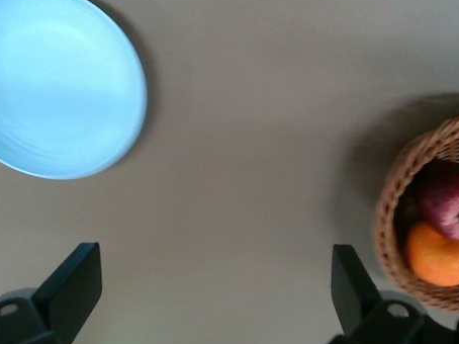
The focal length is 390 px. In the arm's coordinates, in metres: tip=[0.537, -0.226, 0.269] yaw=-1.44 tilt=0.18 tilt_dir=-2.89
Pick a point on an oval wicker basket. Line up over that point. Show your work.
Oval wicker basket: at (445, 140)
Spot straight below the gripper: (225, 110)
Offset right in the picture ≈ 0.209 m
Offset up in the picture ≈ -0.016 m
Picture right, in the arm's axes = (cos(yaw), sin(yaw)) = (cos(-1.44), sin(-1.44)) = (0.130, -0.991)
Picture up, in the arm's axes = (-sin(yaw), cos(yaw)) = (0.991, 0.130)
Move = offset right × picture right + offset up × picture up = 0.209 × (0.130, -0.991) + (-0.016) × (0.991, 0.130) = (0.011, -0.209) m
New position = tip + move = (0.537, -0.226) + (0.011, -0.209) = (0.548, -0.435) m
Distance to move = √(0.011² + (-0.209)²) = 0.209 m
Lined up to begin with (within 0.02 m)? 0.209 ≥ 0.02, so no
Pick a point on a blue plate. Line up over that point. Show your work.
Blue plate: at (42, 78)
Spot straight below the gripper: (225, 110)
Offset right in the picture ≈ -0.189 m
Offset up in the picture ≈ 0.040 m
Picture right, in the arm's axes = (cos(yaw), sin(yaw)) = (cos(-1.44), sin(-1.44)) = (0.130, -0.991)
Picture up, in the arm's axes = (-sin(yaw), cos(yaw)) = (0.991, 0.130)
Move = offset right × picture right + offset up × picture up = -0.189 × (0.130, -0.991) + 0.040 × (0.991, 0.130) = (0.015, 0.192) m
New position = tip + move = (0.537, -0.226) + (0.015, 0.192) = (0.552, -0.034) m
Distance to move = √(0.015² + 0.192²) = 0.193 m
Lined up to begin with (within 0.02 m)? 0.193 ≥ 0.02, so no
